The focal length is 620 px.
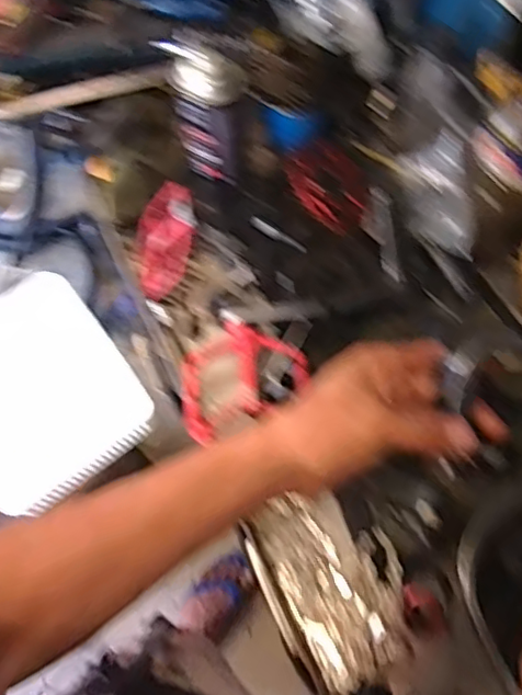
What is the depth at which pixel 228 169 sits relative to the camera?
71.9 centimetres

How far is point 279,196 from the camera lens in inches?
26.62

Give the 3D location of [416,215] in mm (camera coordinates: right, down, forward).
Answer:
(170, -144, 651)

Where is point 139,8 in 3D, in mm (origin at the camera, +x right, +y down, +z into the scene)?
(-149, -412, 720)

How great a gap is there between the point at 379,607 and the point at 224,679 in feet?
0.76

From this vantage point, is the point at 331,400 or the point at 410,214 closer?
the point at 331,400

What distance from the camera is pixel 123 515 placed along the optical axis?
0.41m

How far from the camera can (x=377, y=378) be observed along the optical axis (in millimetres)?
401

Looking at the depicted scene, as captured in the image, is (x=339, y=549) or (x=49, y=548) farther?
(x=339, y=549)

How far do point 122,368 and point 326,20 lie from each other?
72.8 centimetres

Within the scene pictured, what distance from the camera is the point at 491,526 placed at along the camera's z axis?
61.8 cm

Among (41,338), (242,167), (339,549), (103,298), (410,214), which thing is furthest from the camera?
(103,298)

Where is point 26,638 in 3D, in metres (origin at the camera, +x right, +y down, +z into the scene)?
(-0.127, 0.157, 0.407)

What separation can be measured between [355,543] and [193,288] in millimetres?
312

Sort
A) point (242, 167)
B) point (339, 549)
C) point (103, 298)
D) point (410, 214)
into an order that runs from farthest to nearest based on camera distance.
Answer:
point (103, 298) > point (242, 167) > point (410, 214) > point (339, 549)

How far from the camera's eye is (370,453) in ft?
1.29

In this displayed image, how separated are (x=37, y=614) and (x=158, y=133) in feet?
1.61

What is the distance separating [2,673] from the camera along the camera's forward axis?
41.3cm

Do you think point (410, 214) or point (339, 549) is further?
point (410, 214)

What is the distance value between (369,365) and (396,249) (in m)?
0.31

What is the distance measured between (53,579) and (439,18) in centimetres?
61.5

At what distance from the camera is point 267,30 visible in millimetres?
759

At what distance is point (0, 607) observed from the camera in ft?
1.31
